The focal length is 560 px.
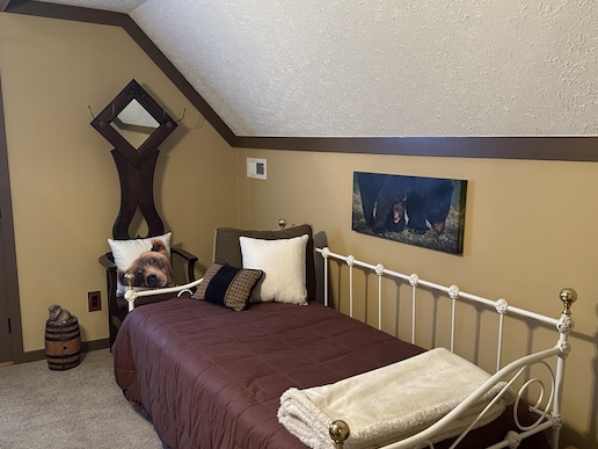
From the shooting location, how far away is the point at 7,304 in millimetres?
3459

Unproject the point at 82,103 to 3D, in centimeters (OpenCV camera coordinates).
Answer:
(-137, -76, 355)

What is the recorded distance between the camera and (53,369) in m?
3.42

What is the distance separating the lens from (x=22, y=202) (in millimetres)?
3431

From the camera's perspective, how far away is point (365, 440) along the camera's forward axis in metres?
1.50

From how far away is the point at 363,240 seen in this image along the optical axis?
297 centimetres

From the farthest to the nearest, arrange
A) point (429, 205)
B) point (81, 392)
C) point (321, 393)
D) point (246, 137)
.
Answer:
point (246, 137) → point (81, 392) → point (429, 205) → point (321, 393)

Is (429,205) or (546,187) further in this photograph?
(429,205)

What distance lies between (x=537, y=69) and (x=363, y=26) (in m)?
0.70

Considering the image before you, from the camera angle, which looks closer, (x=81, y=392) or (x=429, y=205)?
(x=429, y=205)

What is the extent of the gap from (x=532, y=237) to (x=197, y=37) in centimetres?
212

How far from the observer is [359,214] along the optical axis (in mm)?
2944

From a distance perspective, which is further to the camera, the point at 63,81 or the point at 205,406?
the point at 63,81

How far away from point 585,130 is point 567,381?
0.90 metres

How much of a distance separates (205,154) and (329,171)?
1.21 meters

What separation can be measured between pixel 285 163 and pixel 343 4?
149 centimetres

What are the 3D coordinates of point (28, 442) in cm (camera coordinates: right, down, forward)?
(-128, 103, 260)

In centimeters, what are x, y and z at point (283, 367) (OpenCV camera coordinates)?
(-6, 56, 218)

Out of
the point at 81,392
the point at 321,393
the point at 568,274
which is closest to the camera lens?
the point at 321,393

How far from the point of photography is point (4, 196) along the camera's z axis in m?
3.37

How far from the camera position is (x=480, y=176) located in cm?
231

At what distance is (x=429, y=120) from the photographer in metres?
2.42

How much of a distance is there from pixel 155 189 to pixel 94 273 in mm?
696
